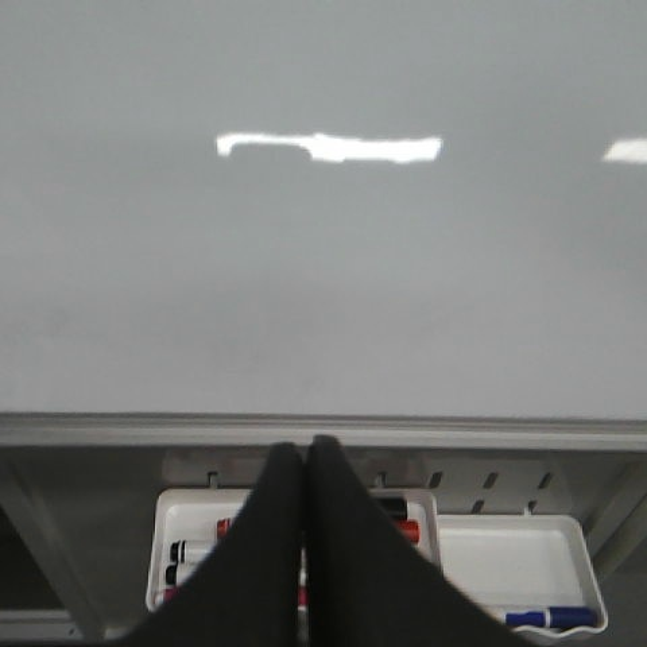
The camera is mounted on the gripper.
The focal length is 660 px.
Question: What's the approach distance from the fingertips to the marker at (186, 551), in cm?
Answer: roughly 26.3 cm

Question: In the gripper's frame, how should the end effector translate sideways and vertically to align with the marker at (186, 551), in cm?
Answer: left 7.8 cm, down 23.9 cm

